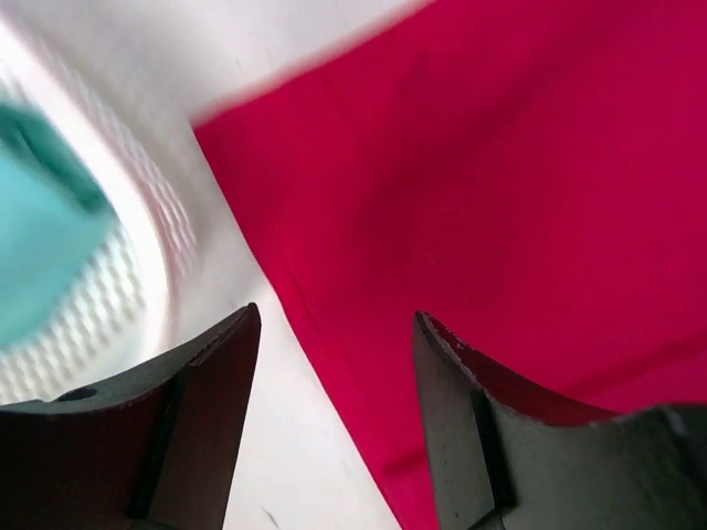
the crimson cloth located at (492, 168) distance from viewpoint = 22 centimeters
left/right shift for the crimson cloth = right: 8 centimeters
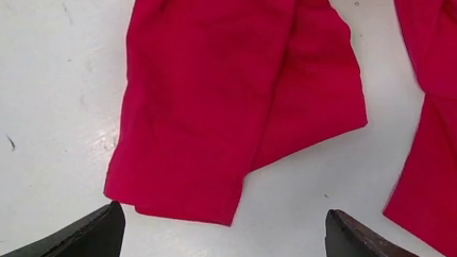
the crimson cloth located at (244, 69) distance from viewpoint = 30 centimeters
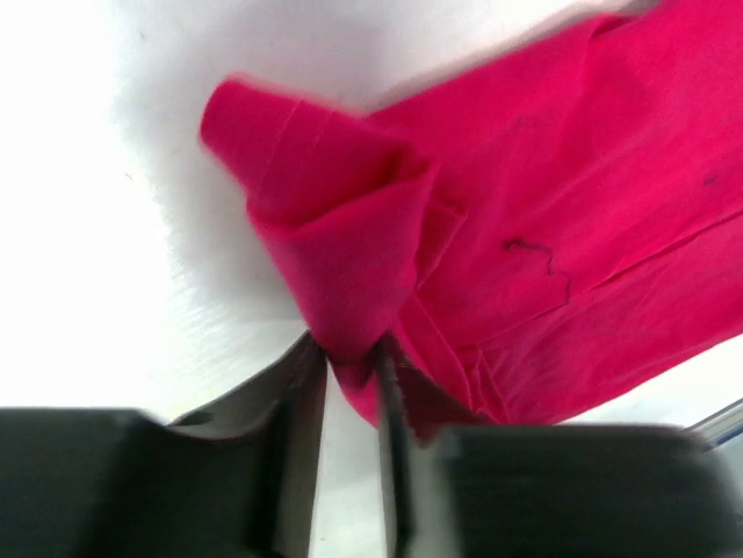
the crimson cloth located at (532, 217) distance from viewpoint = 16 centimeters
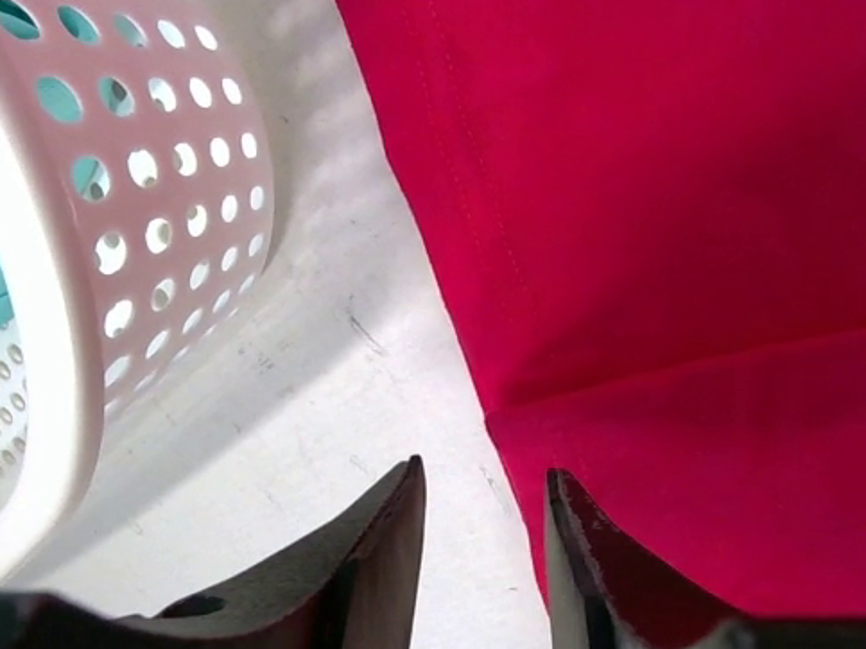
the crimson cloth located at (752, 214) distance from viewpoint = 14 centimeters
